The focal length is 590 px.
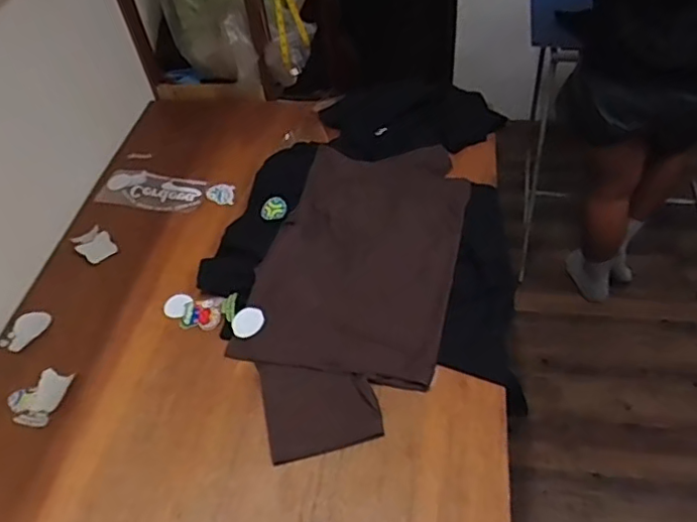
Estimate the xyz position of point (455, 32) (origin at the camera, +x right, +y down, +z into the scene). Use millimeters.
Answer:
(443, -940, 2519)

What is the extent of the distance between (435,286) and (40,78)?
885 mm

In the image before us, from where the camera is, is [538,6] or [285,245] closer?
[285,245]

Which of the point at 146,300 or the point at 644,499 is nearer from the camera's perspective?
the point at 146,300

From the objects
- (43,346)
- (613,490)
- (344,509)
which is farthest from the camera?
(613,490)

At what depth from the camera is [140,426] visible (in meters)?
0.932

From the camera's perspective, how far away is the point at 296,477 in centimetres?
84.7

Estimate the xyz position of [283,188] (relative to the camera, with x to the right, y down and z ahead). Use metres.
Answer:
(-0.134, -0.147, 1.249)

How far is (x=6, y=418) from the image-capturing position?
95.7cm

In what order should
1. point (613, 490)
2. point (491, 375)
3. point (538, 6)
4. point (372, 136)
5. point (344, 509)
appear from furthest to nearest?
point (538, 6) > point (613, 490) > point (372, 136) > point (491, 375) > point (344, 509)

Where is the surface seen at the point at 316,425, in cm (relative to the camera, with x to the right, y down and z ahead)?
(-4.9, 25.2, 88.7)

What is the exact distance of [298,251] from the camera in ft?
3.648

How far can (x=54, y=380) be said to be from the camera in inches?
39.22

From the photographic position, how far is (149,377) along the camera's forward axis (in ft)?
3.259

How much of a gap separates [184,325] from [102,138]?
1.951 ft

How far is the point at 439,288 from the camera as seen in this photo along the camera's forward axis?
1.058m

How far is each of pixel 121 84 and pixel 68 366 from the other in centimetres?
78.2

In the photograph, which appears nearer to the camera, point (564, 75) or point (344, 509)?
point (344, 509)

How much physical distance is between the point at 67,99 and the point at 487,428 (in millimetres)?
1089

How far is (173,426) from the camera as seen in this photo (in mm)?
924

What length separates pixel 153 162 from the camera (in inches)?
55.55

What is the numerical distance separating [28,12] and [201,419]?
0.860 metres

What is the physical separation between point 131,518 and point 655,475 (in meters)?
1.427
